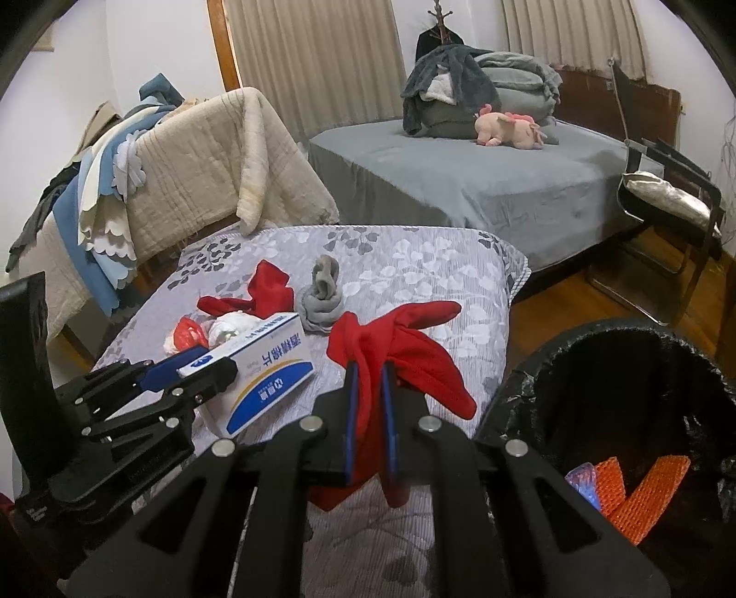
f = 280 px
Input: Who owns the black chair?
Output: Can't tell from the photo.
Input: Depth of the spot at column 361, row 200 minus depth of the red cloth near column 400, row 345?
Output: Around 100.2 centimeters
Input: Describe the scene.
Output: Two black grippers work over a table with a patterned grey cloth, one holding red fabric and the other by a white and blue box. A bin lined with a black bag stands to the right. Behind are a bed with a grey-blue cover, a chair, and a piece of furniture draped with a quilted cover and clothes.
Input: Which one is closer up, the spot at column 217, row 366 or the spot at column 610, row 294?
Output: The spot at column 217, row 366
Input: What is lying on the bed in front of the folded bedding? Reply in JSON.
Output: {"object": "pink plush toy"}
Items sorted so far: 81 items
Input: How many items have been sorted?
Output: 81 items have been sorted so far.
